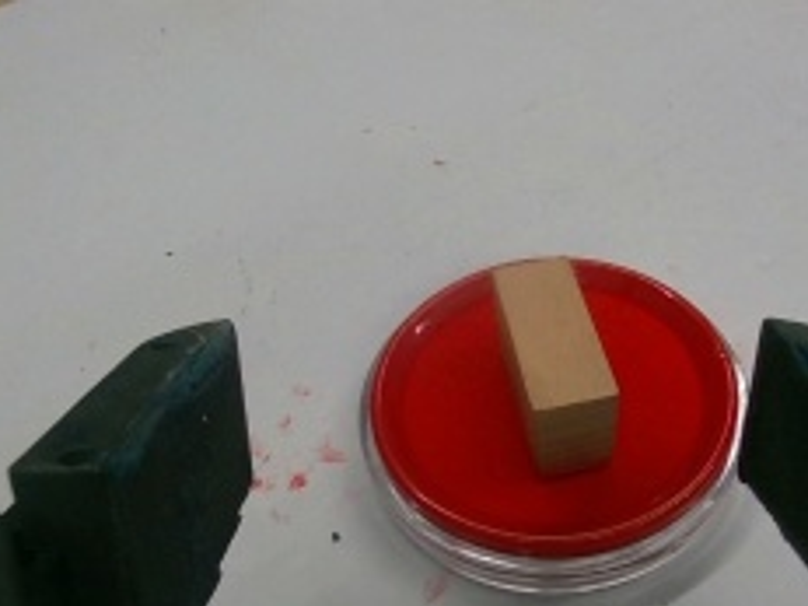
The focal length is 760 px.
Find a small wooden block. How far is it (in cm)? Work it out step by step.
Position in the image: (554, 359)
Endpoints: (530, 260), (587, 466)
Size in pixels = √((587 − 530)² + (466 − 260)²) = 214 px
Real size ≈ 4.1 cm
Depth = focal length × real size / size in pixels = 760 × 4.1 / 214 = 14.6 cm
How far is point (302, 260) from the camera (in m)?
0.211
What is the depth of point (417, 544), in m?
0.152
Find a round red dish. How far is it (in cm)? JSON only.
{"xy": [452, 439], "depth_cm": 15.3}
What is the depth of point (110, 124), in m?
0.267
